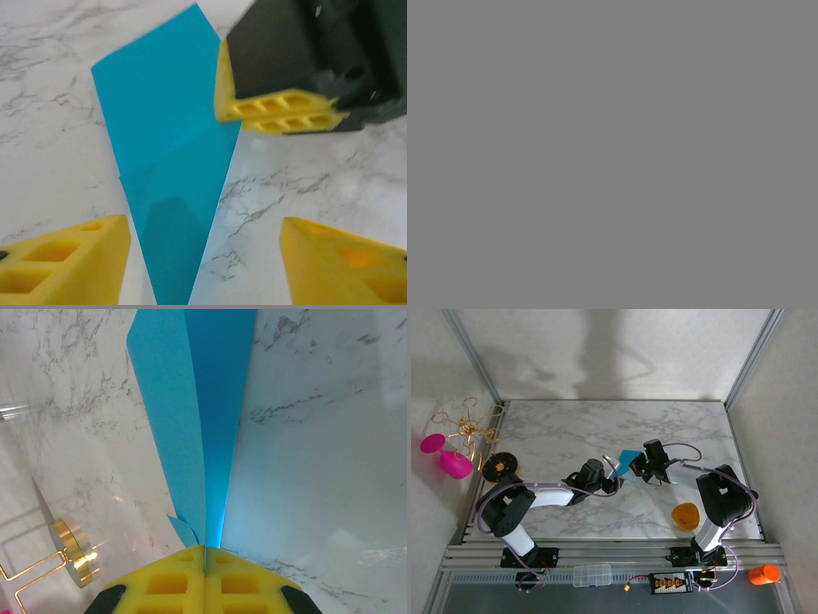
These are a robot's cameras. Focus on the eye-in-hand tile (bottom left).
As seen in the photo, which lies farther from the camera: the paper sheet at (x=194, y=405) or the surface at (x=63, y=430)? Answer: The surface at (x=63, y=430)
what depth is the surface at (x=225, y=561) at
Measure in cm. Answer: 7.8 centimetres
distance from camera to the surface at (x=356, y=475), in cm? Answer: 8.6 centimetres
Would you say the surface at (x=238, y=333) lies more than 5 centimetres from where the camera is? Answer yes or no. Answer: Yes
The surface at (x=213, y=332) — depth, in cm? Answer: 9.5 centimetres
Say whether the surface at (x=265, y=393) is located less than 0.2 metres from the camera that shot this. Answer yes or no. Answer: Yes
